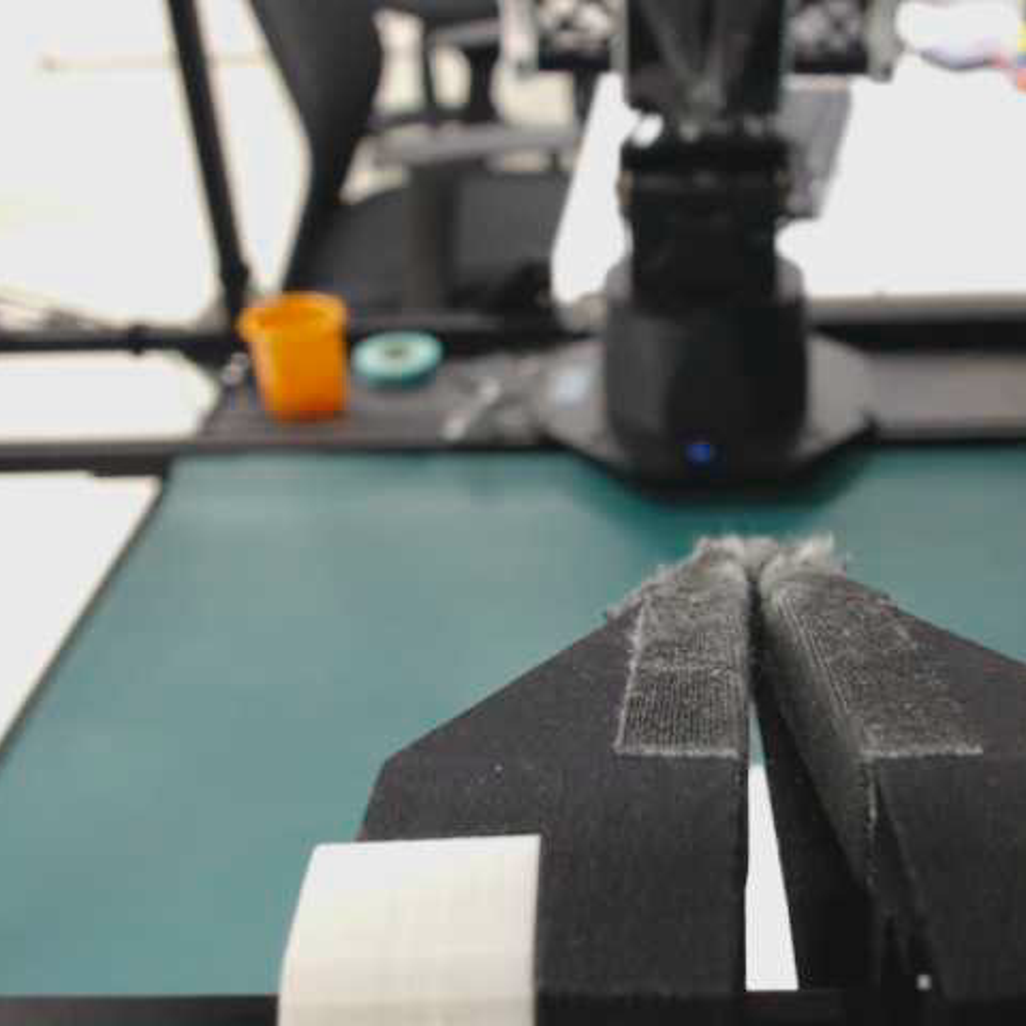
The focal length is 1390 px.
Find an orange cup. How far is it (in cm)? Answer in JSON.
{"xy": [293, 332], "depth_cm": 77.9}
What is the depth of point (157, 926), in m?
0.500
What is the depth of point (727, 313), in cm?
68.5
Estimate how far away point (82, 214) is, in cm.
331.1
